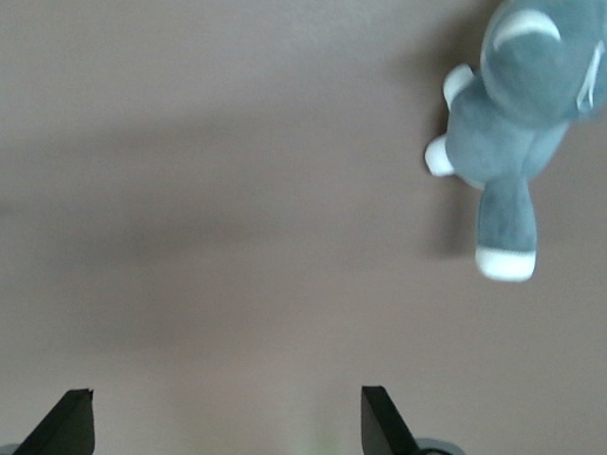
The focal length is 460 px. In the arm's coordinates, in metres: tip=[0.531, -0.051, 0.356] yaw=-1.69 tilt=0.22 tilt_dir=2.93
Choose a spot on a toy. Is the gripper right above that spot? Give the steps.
Toy: pixel (555, 46)
Where the gripper would land: (250, 175)
Error right in the image: about 0.224 m
Error up in the image: about 0.126 m
Image right, in the arm's axes = (cos(yaw), sin(yaw)) = (cos(-1.69), sin(-1.69)) = (-0.119, -0.993)
Image up, in the arm's axes = (-sin(yaw), cos(yaw)) = (0.993, -0.119)
Move = error right * image right + error up * image up = 0.224 * (-0.119, -0.993) + 0.126 * (0.993, -0.119) = (0.098, -0.237) m
Target = tip + move = (0.531, -0.051) + (0.098, -0.237) = (0.629, -0.288) m
Distance to move = sqrt(0.098^2 + (-0.237)^2) = 0.256 m
Lined up (within 0.02 m)? 0.256 >= 0.02, so no
